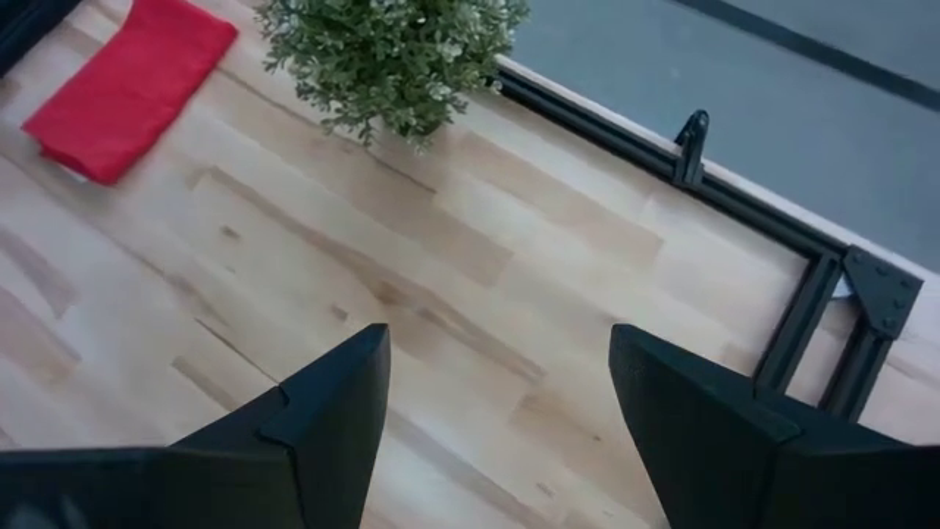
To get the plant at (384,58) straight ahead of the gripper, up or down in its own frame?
up
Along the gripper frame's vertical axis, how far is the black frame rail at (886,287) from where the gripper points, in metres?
0.102 down
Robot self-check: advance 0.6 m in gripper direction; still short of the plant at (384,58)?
No
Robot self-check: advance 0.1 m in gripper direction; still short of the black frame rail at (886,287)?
Yes
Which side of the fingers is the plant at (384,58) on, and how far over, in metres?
0.068 left
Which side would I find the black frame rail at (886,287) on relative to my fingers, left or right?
right
